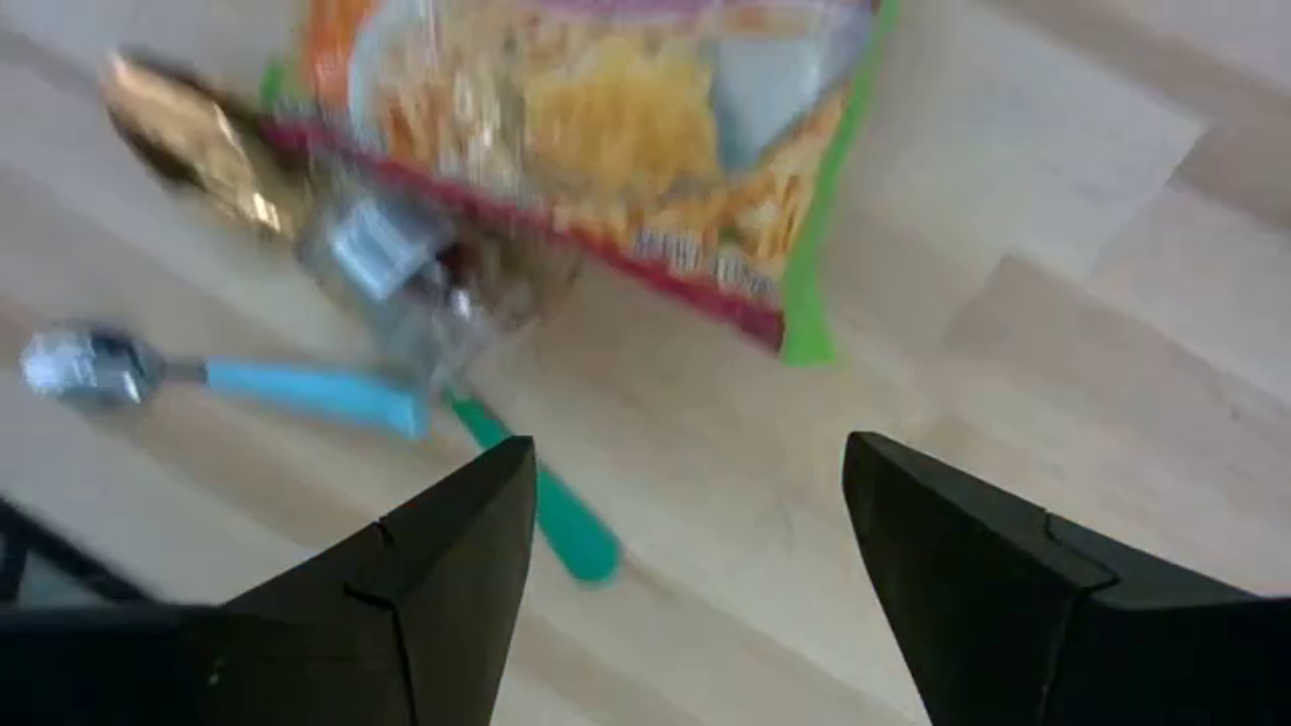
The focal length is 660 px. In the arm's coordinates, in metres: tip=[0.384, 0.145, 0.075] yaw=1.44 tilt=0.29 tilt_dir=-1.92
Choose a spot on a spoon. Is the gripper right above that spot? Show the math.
Spoon: pixel (91, 366)
Spot straight below the gripper: (759, 343)
Offset right in the image ~ -0.222 m
Offset up in the image ~ -0.020 m
Image right, in the arm's axes = (cos(yaw), sin(yaw)) = (cos(1.44), sin(1.44)) = (0.130, 0.991)
Image up, in the arm's axes = (-sin(yaw), cos(yaw)) = (-0.991, 0.130)
Move = offset right * image right + offset up * image up = -0.222 * (0.130, 0.991) + (-0.020) * (-0.991, 0.130) = (-0.009, -0.223) m
Target = tip + move = (0.384, 0.145) + (-0.009, -0.223) = (0.375, -0.078) m
Distance to move = sqrt((-0.009)**2 + (-0.223)**2) = 0.223 m
Lined up (within 0.02 m)? 0.223 >= 0.02, so no
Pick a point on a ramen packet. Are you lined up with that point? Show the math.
Ramen packet: pixel (630, 122)
Spot straight below the gripper: (759, 343)
Offset right in the image ~ -0.020 m
Offset up in the image ~ 0.056 m
Image right, in the arm's axes = (cos(yaw), sin(yaw)) = (cos(1.44), sin(1.44)) = (0.130, 0.991)
Image up, in the arm's axes = (-sin(yaw), cos(yaw)) = (-0.991, 0.130)
Move = offset right * image right + offset up * image up = -0.020 * (0.130, 0.991) + 0.056 * (-0.991, 0.130) = (-0.058, -0.013) m
Target = tip + move = (0.384, 0.145) + (-0.058, -0.013) = (0.326, 0.132) m
Distance to move = sqrt((-0.058)**2 + (-0.013)**2) = 0.059 m
Lined up (within 0.02 m)? 0.059 >= 0.02, so no
